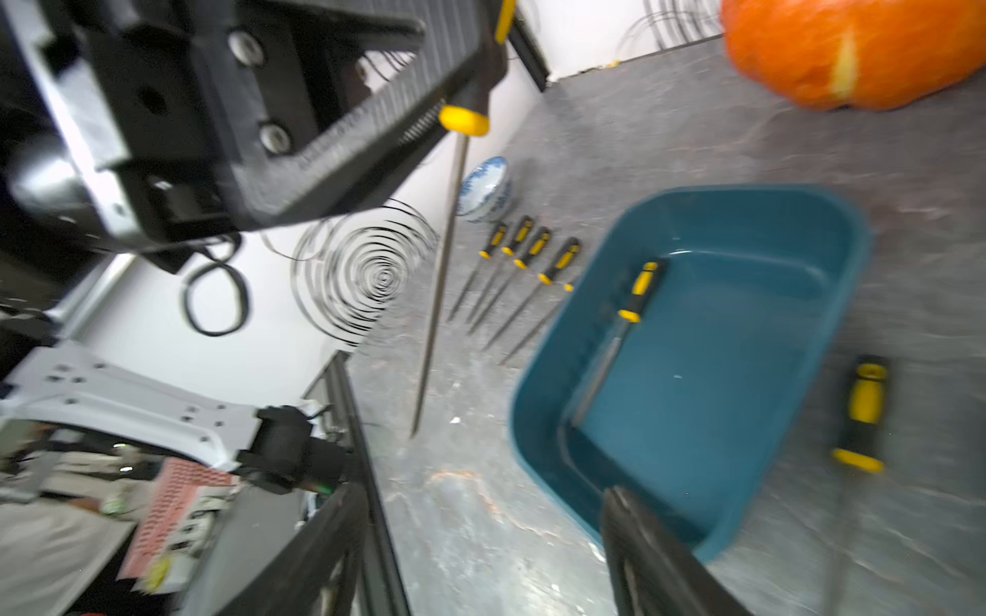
**Question:** How far are the gripper fingertips from the pumpkin? Tell me briefly.
**Answer:** Around 347 millimetres to the pumpkin.

